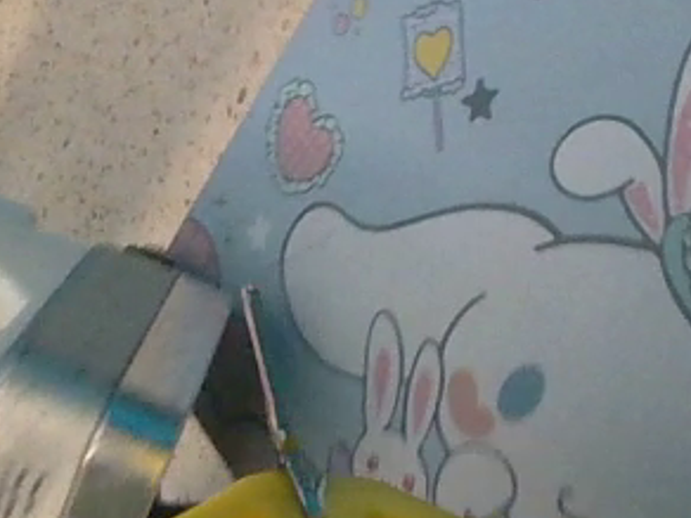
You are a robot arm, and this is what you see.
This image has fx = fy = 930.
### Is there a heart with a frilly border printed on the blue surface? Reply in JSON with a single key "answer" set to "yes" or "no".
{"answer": "yes"}

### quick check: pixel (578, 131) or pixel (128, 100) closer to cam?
pixel (578, 131)

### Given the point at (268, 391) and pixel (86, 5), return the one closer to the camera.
point at (268, 391)

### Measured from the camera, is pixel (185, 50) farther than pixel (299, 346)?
yep

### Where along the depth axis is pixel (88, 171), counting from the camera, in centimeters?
32.7

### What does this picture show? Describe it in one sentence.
A blurry close-up shows a light blue mat printed with a white long-eared cartoon character, small bunnies, hearts and stars, lying on a speckled surface, with a grey gripper part at the left, a thin metallic object near it and something yellow at the bottom edge.

